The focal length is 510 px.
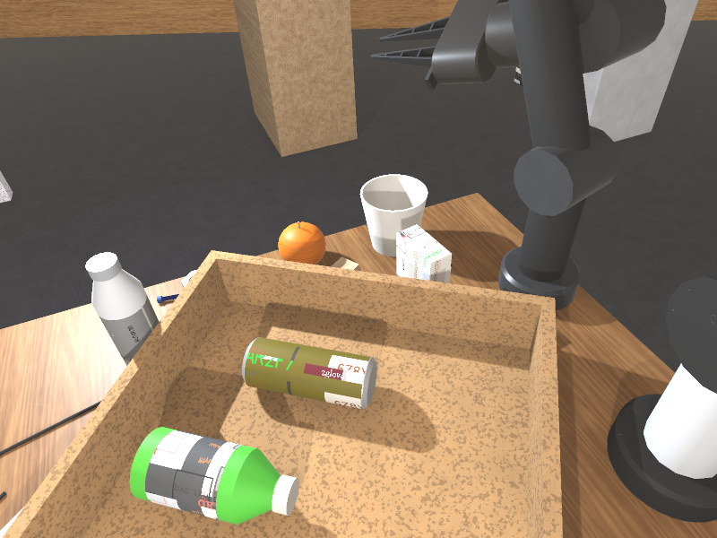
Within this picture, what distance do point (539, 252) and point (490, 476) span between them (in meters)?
0.256

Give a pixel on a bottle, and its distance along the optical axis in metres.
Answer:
(121, 304), 0.522 metres

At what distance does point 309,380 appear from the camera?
20.07 inches

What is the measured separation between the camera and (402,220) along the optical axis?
2.168 feet

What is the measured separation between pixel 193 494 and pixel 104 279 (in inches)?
8.94

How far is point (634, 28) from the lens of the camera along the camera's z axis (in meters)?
0.479

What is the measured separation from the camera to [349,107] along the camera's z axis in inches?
88.76

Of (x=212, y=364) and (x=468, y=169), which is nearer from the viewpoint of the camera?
(x=212, y=364)

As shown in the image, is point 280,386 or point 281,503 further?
point 280,386

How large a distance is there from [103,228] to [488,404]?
5.953 ft

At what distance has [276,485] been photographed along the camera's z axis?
1.403ft

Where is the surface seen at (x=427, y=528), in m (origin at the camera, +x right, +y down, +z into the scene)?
(0.059, 0.224, 0.440)

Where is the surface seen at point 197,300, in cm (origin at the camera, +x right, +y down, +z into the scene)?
(-18.4, 3.6, 58.4)

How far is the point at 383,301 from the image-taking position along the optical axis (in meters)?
0.589

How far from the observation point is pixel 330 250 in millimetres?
732

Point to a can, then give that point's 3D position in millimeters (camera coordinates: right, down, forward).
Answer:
(310, 372), at (-48, 103, 510)

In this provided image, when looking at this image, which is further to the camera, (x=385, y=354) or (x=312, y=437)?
(x=385, y=354)

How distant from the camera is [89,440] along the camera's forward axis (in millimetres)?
440

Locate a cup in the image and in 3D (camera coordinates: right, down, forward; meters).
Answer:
(392, 198), at (0.048, -0.101, 0.732)

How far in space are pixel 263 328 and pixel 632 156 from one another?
2052mm
